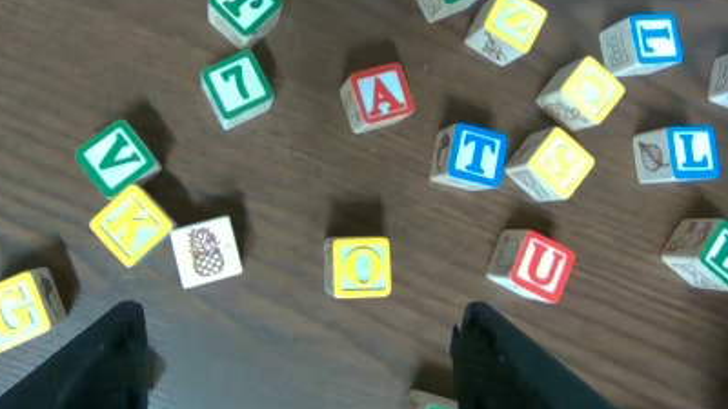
[request] To get to the yellow-faced cube near (581, 93) in this view, which way must the pineapple-picture cube near (202, 242) slide, left or right?
[reply] Right
[request] Based on the photo, is the yellow cube near (133, 224) too wide to grip with fingers that open to 0.02m?
[reply] Yes
[request] I'm trying to figure out the layout here. Is the yellow-faced cube near (581, 93) on the left or the right of the yellow cube near (133, 224) in the photo?
[reply] Right
